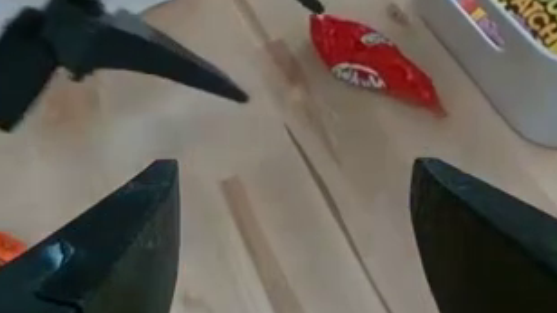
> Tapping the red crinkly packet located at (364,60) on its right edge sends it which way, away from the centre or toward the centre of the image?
Toward the centre.
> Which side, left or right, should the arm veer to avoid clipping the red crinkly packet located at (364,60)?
Left.
